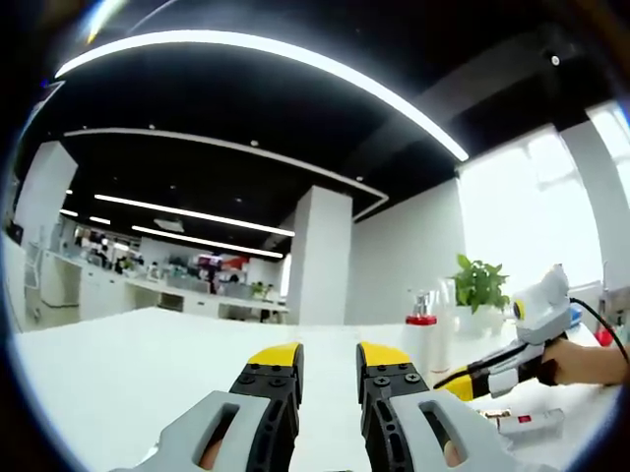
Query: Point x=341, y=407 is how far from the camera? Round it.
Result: 0.2 m
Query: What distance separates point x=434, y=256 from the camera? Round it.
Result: 2.5 m
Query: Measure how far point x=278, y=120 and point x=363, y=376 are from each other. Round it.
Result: 2.6 m
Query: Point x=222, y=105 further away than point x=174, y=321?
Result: yes
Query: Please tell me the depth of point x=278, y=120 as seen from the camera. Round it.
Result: 2.1 m
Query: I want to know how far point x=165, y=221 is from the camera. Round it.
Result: 4.3 m
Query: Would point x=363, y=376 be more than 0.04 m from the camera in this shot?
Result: yes
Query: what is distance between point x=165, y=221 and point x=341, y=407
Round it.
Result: 5.9 m
